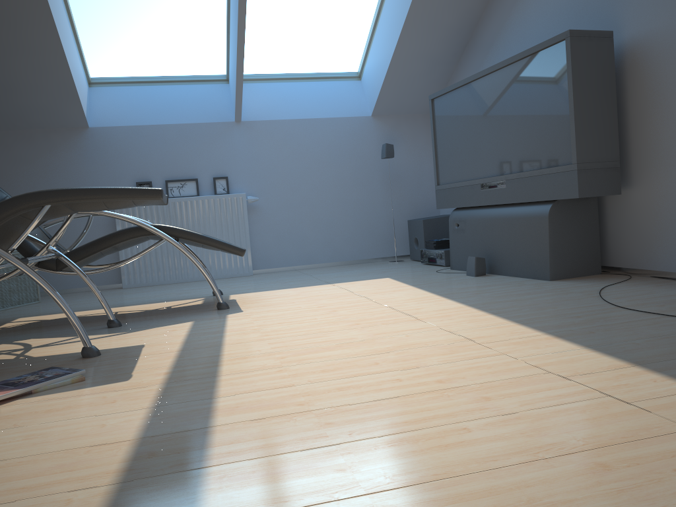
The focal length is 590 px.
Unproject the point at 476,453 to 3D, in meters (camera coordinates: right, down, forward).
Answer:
(0.28, 0.41, 1.18)

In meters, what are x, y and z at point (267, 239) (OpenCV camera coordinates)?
(-0.70, -0.14, 5.81)

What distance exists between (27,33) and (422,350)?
3948 mm

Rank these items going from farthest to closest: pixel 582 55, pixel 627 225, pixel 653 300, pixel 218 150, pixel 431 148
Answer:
pixel 431 148, pixel 218 150, pixel 627 225, pixel 582 55, pixel 653 300

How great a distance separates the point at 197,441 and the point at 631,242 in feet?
10.1

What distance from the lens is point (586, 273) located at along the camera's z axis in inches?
145

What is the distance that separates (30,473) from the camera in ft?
4.16

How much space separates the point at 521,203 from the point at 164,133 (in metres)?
3.39

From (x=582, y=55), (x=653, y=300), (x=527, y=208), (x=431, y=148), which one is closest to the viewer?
(x=653, y=300)

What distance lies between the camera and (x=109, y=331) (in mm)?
3054

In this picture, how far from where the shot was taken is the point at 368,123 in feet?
19.7

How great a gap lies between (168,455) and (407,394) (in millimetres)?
647

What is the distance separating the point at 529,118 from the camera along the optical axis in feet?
12.2

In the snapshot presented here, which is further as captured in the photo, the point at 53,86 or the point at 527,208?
the point at 53,86

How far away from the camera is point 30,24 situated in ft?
14.0

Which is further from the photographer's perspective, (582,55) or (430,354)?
(582,55)

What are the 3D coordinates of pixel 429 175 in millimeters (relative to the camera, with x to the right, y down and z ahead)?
(967, -828, 6195)

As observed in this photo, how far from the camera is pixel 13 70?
4615 millimetres

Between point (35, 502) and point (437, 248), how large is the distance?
431 cm

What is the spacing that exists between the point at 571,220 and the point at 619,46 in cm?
107

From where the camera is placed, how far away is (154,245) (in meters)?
3.49

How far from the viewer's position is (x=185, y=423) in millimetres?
1513

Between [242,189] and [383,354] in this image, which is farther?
[242,189]
